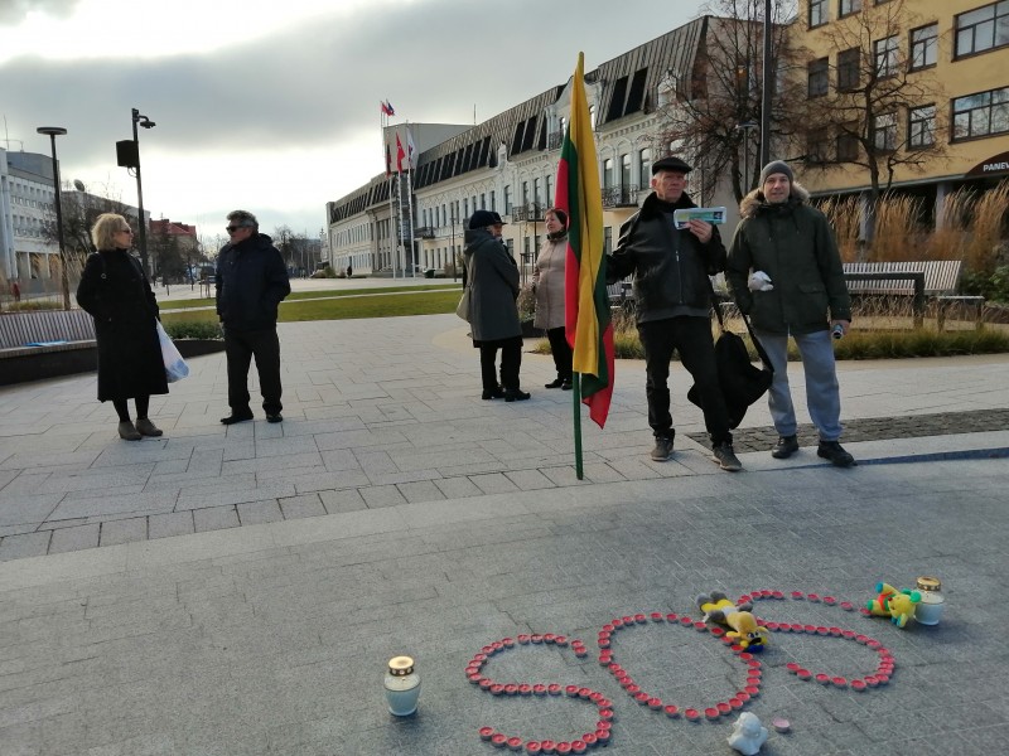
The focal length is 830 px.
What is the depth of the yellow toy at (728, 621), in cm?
306.8
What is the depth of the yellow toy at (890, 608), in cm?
324.6
